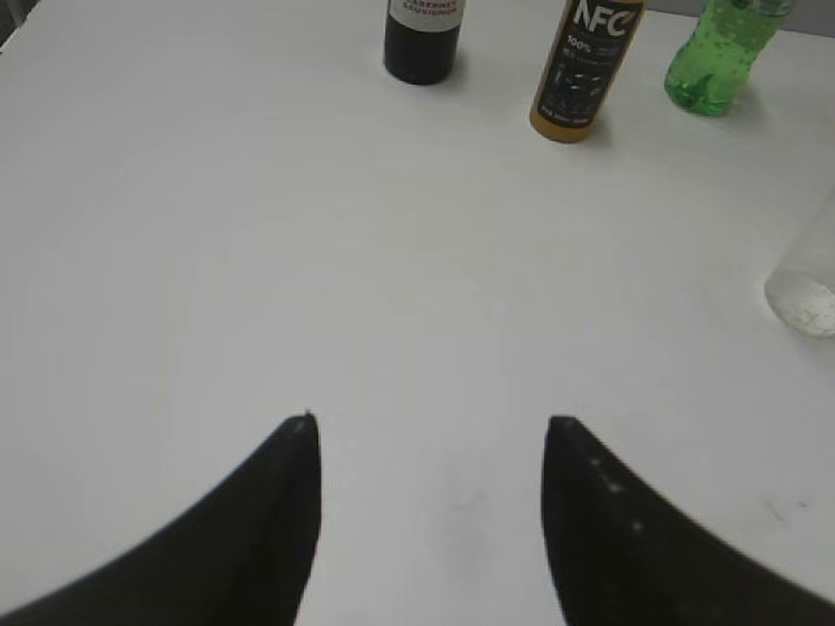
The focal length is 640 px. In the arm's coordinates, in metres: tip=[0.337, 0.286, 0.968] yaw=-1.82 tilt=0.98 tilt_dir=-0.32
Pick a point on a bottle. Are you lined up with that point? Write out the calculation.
Bottle: at (595, 31)
Where the gripper would land if lowered straight down: below the picture
Offset right in the picture ≈ 0.127 m
Offset up in the picture ≈ 0.358 m
Picture right, in the arm's axes = (cos(yaw), sin(yaw)) = (cos(-1.82), sin(-1.82)) = (-0.247, -0.969)
Picture up, in the arm's axes = (-sin(yaw), cos(yaw)) = (0.969, -0.247)
Move = offset right · picture right + offset up · picture up = 0.127 · (-0.247, -0.969) + 0.358 · (0.969, -0.247) = (0.316, -0.211) m
New position = tip + move = (0.337, 0.286) + (0.316, -0.211) = (0.653, 0.075) m
Distance to move = √(0.316² + (-0.211)²) = 0.380 m
Lined up (within 0.02 m)? 0.380 ≥ 0.02, so no
